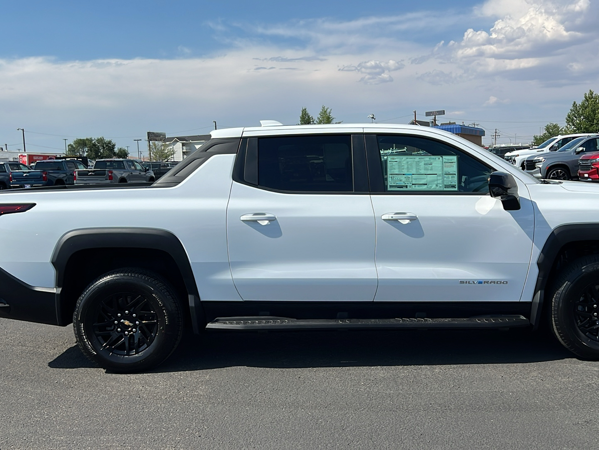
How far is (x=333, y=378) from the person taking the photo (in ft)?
14.3

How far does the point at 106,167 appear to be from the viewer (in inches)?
1217

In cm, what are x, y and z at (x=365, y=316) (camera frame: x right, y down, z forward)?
(48, 66, 446)

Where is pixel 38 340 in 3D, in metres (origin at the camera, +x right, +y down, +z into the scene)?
(-2.30, 1.01, 5.51)

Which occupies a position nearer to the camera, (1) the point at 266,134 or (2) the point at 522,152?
(1) the point at 266,134

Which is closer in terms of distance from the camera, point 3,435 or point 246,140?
point 3,435

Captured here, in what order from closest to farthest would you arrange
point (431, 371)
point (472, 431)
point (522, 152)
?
point (472, 431)
point (431, 371)
point (522, 152)

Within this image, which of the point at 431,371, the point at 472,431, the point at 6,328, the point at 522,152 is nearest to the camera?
the point at 472,431

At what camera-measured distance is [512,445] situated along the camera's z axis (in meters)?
3.26

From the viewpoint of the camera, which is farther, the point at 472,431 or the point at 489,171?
the point at 489,171

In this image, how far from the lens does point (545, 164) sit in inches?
830

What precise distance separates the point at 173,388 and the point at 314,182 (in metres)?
1.76

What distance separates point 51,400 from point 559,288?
360 cm

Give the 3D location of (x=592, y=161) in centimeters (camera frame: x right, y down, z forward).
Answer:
(907, -197, 1862)

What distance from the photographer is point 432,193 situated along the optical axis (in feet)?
14.6

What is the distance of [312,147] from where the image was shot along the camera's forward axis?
182 inches

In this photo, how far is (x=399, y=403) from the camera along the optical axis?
3873 millimetres

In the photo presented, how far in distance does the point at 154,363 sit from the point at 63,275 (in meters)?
0.92

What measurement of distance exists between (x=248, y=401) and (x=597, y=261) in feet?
8.78

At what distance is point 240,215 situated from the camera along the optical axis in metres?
4.42

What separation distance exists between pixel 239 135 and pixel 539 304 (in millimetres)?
2544

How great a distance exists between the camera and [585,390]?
3.96m

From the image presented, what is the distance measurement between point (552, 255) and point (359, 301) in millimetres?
1424
